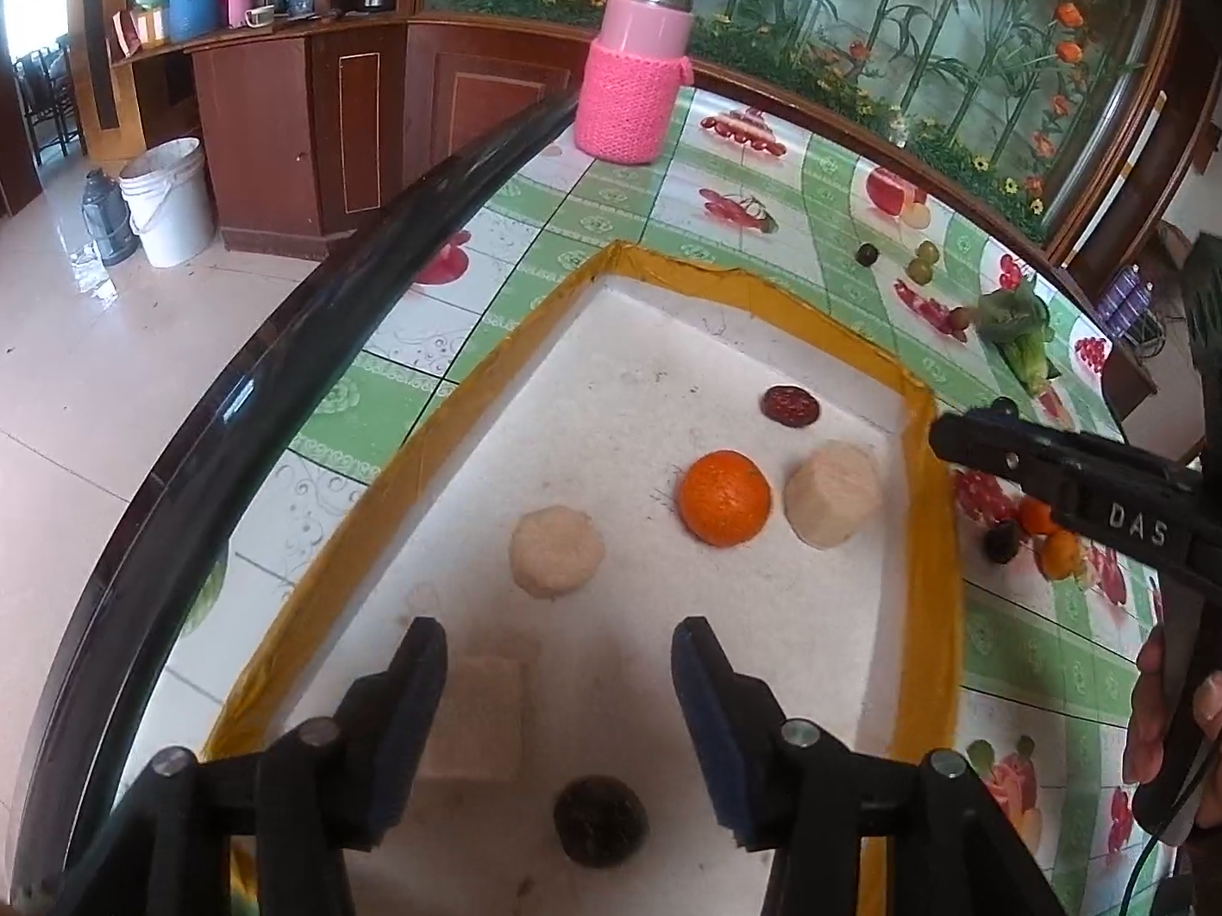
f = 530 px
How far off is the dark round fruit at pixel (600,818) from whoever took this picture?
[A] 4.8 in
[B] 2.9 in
[A] 4.8 in
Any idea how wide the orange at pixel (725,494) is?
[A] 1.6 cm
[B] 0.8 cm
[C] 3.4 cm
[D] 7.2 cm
[C] 3.4 cm
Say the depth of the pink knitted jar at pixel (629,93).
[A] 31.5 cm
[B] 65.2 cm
[A] 31.5 cm
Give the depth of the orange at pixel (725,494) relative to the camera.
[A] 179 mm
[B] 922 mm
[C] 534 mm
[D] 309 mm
[A] 179 mm
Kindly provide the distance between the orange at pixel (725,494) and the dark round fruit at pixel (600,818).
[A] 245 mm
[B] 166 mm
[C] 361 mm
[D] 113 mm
[D] 113 mm
